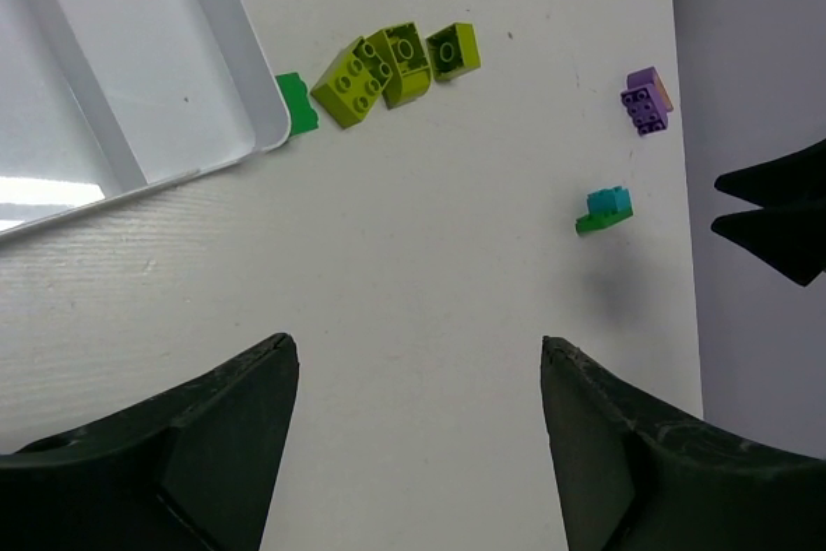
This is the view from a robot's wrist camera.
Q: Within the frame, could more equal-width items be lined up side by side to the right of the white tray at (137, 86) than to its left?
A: yes
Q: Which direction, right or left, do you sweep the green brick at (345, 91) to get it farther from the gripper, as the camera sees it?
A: left
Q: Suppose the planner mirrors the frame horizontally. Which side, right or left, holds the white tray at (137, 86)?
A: right
